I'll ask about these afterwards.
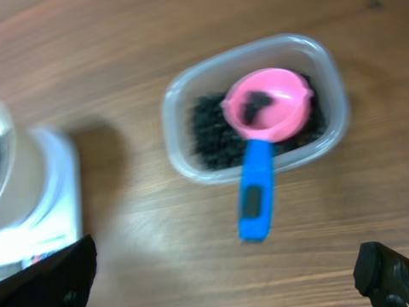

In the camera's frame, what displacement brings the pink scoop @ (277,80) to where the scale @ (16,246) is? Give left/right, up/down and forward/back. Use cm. 32.2 cm left / 19.2 cm down / 8.1 cm forward
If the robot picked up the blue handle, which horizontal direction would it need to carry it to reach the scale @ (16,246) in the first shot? left
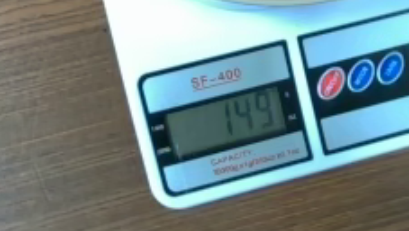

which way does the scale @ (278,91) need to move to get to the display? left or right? left
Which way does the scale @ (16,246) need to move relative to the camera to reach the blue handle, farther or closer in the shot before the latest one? closer
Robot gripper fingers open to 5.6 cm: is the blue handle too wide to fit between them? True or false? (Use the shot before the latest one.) false
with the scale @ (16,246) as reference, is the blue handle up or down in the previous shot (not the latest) up
